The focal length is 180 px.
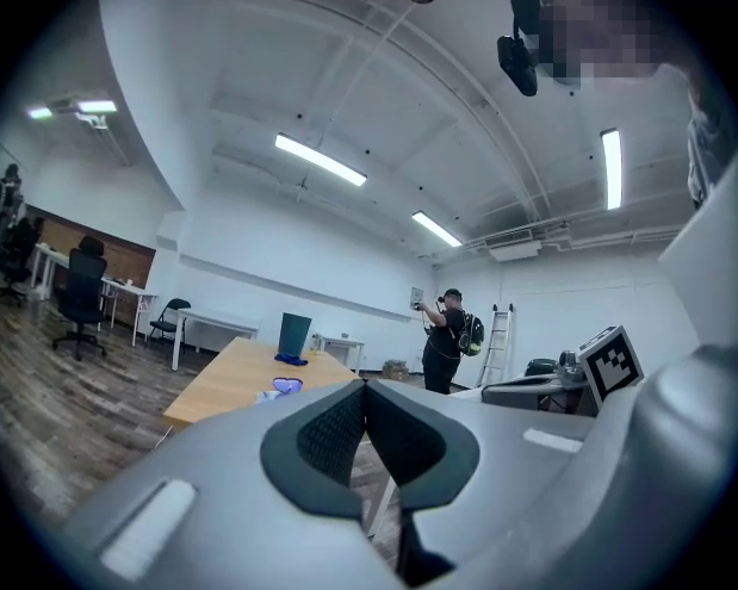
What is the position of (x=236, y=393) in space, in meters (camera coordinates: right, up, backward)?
(-0.430, -0.327, -0.462)

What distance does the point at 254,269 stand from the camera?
264.4 centimetres

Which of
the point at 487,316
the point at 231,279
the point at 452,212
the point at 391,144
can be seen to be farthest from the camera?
the point at 487,316

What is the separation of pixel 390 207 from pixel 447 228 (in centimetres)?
128.9

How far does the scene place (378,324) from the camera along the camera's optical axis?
157.73 inches

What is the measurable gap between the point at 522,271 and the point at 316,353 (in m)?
4.159

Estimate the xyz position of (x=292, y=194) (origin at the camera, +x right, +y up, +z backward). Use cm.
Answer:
(-141.3, 187.1, -292.2)

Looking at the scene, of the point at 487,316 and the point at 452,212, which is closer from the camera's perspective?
the point at 452,212

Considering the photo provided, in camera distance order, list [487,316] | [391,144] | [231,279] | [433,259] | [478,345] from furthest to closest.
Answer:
[433,259] → [487,316] → [231,279] → [391,144] → [478,345]

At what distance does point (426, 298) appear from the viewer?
15.767ft

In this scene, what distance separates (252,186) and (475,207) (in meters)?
4.063

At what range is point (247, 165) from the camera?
82.39 inches

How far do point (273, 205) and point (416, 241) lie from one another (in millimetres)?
3159

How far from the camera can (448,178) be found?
94.21 inches

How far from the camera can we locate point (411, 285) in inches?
178.19

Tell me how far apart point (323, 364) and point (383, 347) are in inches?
119.89

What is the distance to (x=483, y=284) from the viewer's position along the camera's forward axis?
12.487 ft

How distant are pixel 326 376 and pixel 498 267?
14.078ft

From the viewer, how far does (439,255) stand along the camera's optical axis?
4290mm

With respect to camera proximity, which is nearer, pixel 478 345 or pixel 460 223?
pixel 478 345

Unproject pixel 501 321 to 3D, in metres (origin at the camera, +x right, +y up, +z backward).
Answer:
(2.713, -0.544, -3.214)

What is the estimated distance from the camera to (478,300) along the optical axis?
12.506ft
